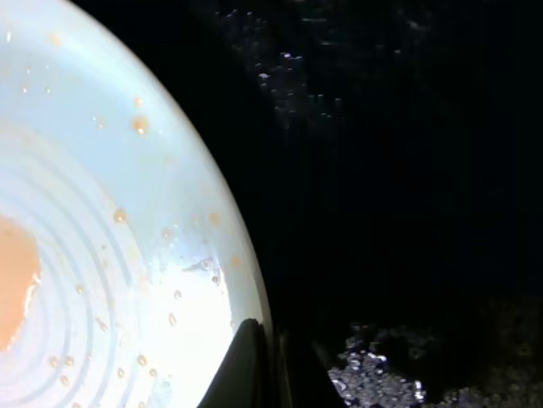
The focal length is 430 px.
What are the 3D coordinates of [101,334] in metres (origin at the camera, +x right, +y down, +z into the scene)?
(-0.044, 0.034, 0.111)

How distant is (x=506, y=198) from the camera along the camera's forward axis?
0.310ft

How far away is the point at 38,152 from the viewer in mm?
107

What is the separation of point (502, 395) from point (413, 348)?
22 millimetres

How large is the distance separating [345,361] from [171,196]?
0.059m

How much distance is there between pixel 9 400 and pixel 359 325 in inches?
3.99

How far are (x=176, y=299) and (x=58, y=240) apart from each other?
36mm

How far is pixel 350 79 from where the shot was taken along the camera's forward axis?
9.7 cm

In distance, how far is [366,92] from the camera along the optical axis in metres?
0.096

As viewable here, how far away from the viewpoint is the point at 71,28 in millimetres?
99

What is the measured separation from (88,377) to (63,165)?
5.7 cm

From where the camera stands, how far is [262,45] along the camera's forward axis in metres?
0.099

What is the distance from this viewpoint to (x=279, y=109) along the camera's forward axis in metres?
0.101

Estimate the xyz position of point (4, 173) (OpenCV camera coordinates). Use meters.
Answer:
(-0.071, -0.008, 0.110)

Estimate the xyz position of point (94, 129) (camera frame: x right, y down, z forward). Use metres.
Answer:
(-0.043, -0.018, 0.102)

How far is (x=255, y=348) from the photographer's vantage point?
0.266 feet

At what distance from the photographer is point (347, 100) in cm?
9.7

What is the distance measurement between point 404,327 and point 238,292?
4.0 centimetres
